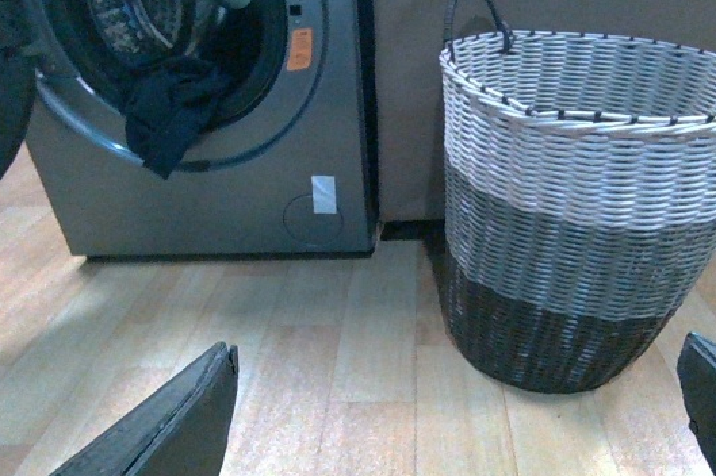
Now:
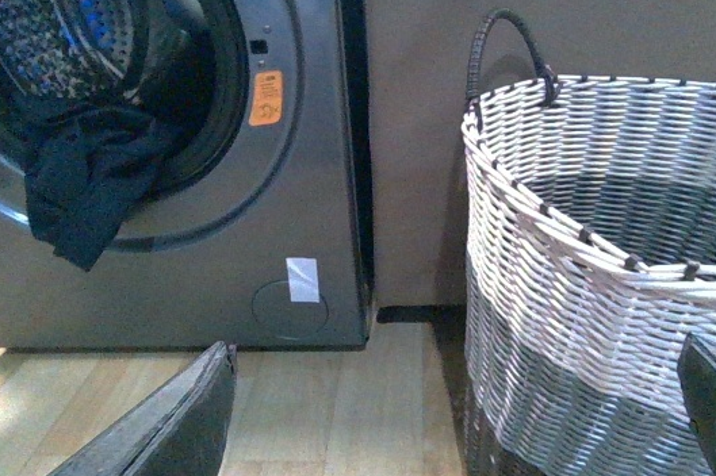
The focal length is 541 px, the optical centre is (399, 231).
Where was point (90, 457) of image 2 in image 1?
on the gripper
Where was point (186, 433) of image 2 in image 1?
on the gripper
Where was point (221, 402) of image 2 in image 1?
on the gripper
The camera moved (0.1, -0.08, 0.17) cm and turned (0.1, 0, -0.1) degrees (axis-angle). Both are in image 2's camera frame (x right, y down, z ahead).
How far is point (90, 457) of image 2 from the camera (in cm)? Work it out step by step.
Match in image 1: it moves with the camera, so can't triangulate
Estimated depth ≈ 7.1 cm
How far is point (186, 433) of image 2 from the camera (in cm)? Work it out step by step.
Match in image 1: it moves with the camera, so can't triangulate
Estimated depth ≈ 8.2 cm
